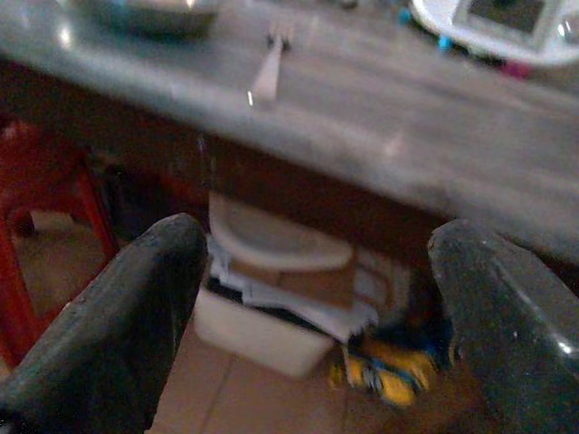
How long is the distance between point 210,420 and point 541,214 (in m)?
0.759

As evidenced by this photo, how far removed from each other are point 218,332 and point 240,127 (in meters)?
0.668

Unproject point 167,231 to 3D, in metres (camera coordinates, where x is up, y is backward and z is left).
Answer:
(-0.005, -0.085, 0.028)

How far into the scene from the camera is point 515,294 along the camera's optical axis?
66mm

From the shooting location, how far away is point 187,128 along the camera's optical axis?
288mm

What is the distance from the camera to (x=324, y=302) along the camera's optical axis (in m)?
0.734

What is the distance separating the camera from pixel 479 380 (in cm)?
7.7

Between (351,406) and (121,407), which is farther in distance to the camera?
(351,406)

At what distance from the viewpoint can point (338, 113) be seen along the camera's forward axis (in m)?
0.303

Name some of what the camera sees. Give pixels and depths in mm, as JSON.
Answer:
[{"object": "white bin", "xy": [272, 307], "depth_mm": 742}]

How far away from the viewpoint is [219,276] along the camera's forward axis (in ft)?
2.370

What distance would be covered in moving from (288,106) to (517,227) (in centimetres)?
19.3

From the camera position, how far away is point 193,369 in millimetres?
822

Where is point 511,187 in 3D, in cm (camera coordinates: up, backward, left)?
(1.7, -27.9, -17.2)

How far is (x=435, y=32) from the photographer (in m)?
0.572

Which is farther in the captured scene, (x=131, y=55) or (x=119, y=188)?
(x=119, y=188)

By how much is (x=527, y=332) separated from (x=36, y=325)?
0.845 m
